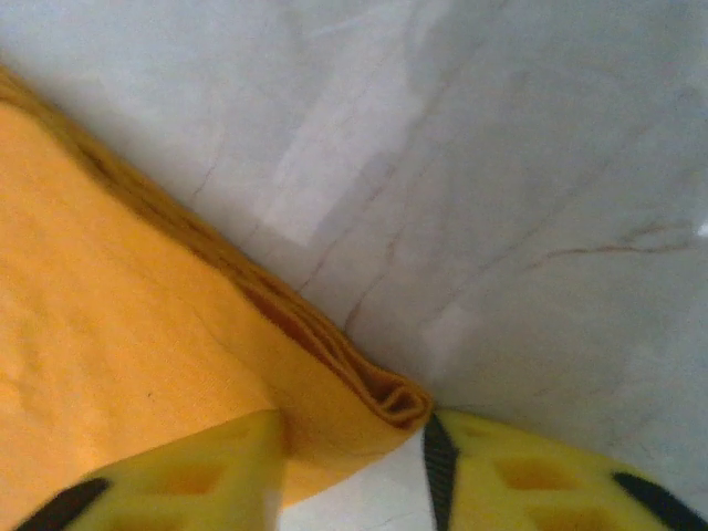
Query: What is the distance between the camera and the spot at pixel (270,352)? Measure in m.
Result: Approximately 0.086 m.
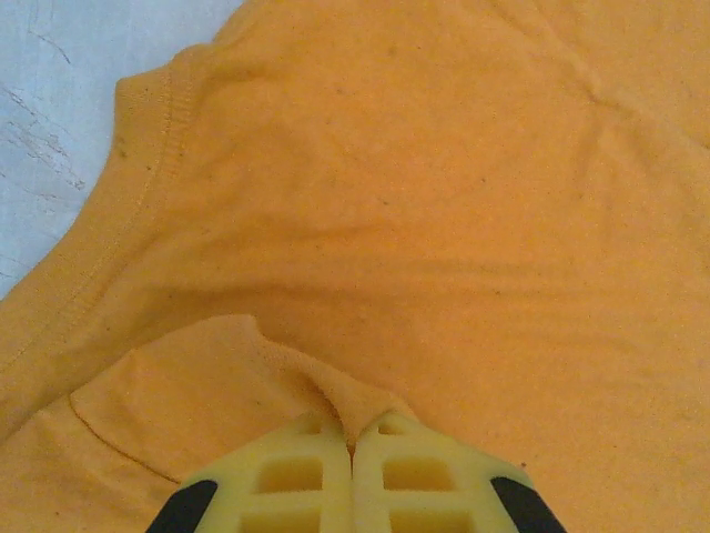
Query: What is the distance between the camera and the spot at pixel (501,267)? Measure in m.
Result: Approximately 0.202 m.
